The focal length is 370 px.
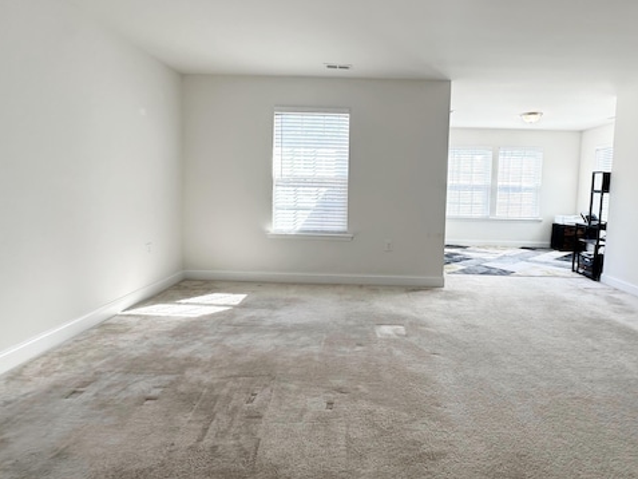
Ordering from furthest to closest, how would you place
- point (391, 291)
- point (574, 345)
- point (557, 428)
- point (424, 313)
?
point (391, 291) > point (424, 313) > point (574, 345) > point (557, 428)

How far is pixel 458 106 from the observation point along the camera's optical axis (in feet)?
17.8

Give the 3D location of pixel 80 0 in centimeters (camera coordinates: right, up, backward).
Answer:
(-168, 172, -274)

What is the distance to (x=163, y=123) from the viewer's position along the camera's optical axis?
4.17m

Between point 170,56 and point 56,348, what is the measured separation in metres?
2.81

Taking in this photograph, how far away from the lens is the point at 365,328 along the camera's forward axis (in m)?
3.18

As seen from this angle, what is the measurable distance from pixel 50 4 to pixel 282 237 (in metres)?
2.88

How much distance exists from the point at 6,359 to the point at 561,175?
28.5ft

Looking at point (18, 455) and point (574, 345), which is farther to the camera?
point (574, 345)

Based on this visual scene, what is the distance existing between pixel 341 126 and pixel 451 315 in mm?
2486

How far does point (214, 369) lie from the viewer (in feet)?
8.30

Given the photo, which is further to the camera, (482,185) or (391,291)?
(482,185)

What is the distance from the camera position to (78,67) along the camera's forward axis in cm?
295

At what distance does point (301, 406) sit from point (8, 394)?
1633 millimetres

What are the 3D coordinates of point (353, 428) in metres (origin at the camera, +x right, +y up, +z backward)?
(0.19, -0.92, -1.89)

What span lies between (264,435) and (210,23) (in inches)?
115

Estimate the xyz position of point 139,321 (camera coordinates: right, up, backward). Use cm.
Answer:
(-150, -68, -344)

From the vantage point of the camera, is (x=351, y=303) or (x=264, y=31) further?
(x=351, y=303)

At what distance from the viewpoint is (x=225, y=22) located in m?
2.88

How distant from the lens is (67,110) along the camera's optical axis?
2.90 meters

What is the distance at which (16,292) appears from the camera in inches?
104

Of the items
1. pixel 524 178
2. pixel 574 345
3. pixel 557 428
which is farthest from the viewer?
pixel 524 178

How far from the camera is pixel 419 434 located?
5.97 ft
